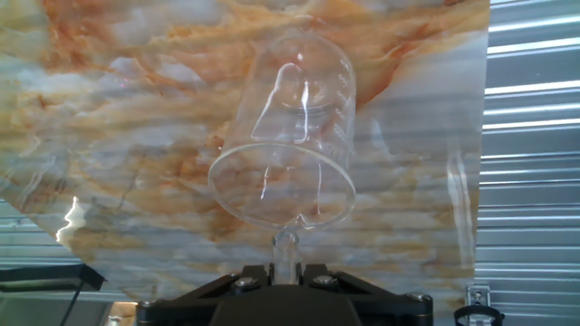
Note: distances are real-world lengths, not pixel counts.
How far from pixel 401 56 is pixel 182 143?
0.23 m

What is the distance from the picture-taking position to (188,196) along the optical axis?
1.631ft

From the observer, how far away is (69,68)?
0.37m

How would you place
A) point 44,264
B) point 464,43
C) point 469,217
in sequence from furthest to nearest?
point 44,264
point 469,217
point 464,43

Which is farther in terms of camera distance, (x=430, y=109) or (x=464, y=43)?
(x=430, y=109)

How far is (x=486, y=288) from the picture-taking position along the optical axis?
567 millimetres

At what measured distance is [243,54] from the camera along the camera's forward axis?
0.33 meters

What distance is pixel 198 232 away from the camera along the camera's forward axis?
563mm

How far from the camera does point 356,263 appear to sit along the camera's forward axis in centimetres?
57.0

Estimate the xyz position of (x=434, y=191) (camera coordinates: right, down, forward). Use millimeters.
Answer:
(147, 34, 427)

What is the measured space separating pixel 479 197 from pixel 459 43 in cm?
19.3

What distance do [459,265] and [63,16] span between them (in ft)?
1.69

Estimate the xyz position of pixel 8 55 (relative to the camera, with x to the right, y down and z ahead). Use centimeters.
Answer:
(-25.2, -9.2, 36.4)

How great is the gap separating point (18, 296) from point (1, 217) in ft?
0.95

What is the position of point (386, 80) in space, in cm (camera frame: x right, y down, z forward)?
(7.5, -6.4, 33.0)

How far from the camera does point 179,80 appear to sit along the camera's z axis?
0.36 metres

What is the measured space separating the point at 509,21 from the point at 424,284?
0.42 meters

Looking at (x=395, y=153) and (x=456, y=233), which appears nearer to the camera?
(x=395, y=153)

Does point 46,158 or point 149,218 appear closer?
point 46,158

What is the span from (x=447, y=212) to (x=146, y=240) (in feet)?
1.36

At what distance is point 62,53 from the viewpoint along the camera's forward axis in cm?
35.4

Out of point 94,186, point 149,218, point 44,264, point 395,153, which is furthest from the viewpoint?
point 44,264

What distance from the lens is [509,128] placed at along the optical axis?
351mm
